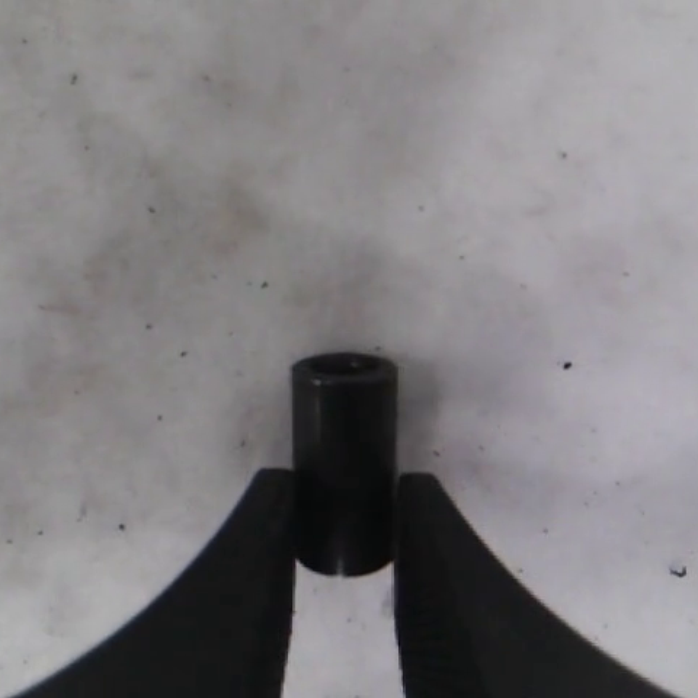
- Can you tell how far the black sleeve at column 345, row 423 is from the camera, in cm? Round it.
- Somewhere near 11 cm.
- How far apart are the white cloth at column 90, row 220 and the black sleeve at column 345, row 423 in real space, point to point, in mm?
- Close to 56 mm.
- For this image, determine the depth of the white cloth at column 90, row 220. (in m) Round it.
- Estimated at 0.12 m.
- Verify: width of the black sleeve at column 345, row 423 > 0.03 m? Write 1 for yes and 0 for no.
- 0
